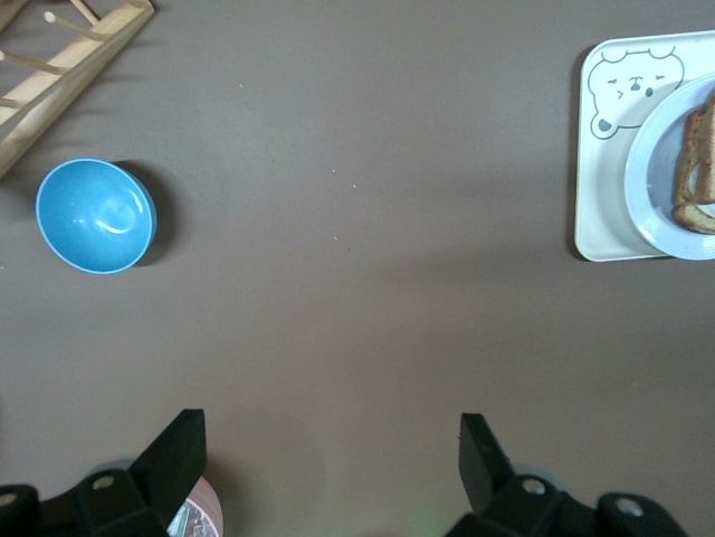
How much distance separates the camera from point (132, 299)?
Answer: Depth: 58.1 centimeters.
How far is point (289, 286) from me, looking through this camera?
Answer: Estimated at 57.9 centimeters.
Tell me the distance between the camera and point (427, 97).
Answer: It's roughly 52.4 centimeters from the lens.
